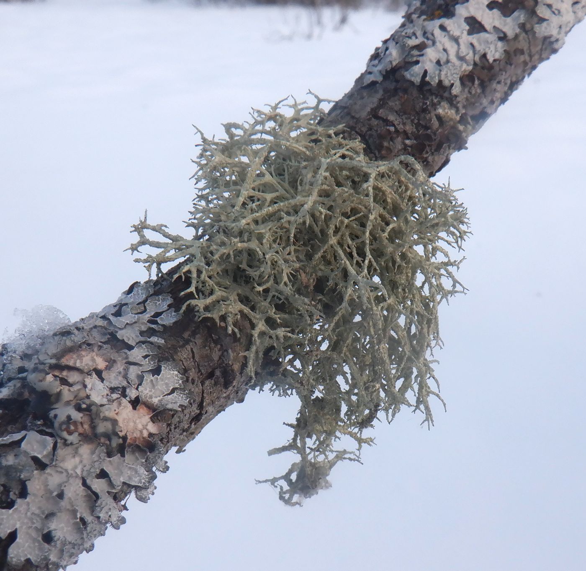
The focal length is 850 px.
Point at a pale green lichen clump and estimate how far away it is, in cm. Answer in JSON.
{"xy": [319, 275], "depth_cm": 13.2}
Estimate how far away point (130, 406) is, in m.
0.12
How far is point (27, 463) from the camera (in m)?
0.11
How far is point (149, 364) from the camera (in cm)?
12.1
